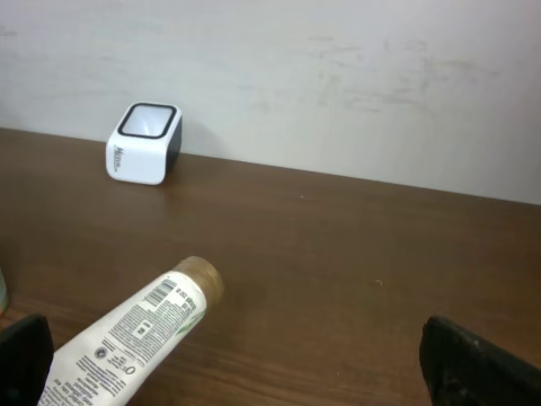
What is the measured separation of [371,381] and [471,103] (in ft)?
1.468

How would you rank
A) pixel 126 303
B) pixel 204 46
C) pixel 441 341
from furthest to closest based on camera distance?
pixel 204 46 > pixel 126 303 > pixel 441 341

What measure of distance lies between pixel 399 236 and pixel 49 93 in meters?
0.625

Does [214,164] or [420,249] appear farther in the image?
[214,164]

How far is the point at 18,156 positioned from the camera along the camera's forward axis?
55.6 cm

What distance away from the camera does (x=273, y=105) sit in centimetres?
59.1

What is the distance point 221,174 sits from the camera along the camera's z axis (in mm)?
582

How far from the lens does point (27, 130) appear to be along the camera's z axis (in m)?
0.657

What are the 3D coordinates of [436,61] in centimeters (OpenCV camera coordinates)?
(23.3, -20.0, 54.0)

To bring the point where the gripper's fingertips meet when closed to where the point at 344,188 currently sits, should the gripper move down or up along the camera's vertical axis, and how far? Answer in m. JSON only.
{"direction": "up", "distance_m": 0.057}

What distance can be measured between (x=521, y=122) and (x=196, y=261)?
522mm

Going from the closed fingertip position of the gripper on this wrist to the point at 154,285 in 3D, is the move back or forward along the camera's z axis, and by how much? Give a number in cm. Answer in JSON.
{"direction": "forward", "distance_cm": 18.5}

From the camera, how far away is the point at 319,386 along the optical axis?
0.279m

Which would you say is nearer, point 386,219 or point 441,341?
point 441,341

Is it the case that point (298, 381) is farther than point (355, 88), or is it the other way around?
point (355, 88)

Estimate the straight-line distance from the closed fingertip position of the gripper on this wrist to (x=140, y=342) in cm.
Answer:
17.9

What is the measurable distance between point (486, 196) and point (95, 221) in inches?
23.39

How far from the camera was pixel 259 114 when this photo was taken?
60.0 cm

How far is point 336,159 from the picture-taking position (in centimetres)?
62.2

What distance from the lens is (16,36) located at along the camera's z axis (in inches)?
22.69

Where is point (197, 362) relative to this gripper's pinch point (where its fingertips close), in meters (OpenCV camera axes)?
(-0.046, 0.090, 0.185)

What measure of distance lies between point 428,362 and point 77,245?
383 millimetres

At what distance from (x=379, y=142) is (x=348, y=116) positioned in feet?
0.213

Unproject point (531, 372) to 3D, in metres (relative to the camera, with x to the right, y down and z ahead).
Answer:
(0.046, 0.030, 0.070)

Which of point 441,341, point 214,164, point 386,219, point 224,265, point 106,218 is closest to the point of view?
point 441,341

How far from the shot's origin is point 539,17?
0.506m

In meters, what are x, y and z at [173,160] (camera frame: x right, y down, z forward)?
(-0.151, -0.065, 0.554)
